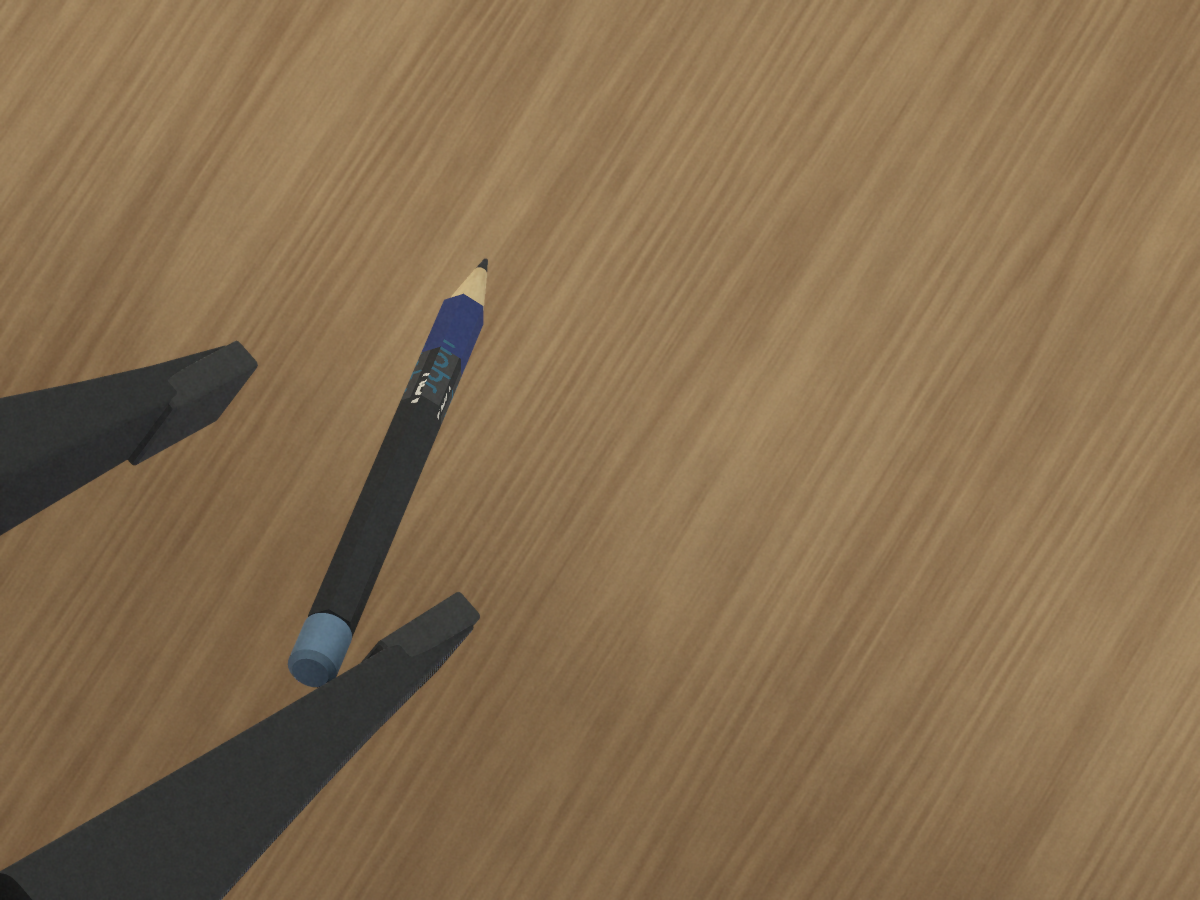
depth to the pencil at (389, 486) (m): 0.77
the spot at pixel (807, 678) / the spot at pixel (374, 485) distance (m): 1.13
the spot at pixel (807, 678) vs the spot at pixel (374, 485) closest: spot at pixel (374, 485)
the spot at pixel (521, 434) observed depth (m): 1.92
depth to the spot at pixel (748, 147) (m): 1.95
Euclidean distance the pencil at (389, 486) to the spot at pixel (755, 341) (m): 1.16
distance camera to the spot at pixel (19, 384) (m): 1.92
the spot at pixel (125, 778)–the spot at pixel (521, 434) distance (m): 0.20
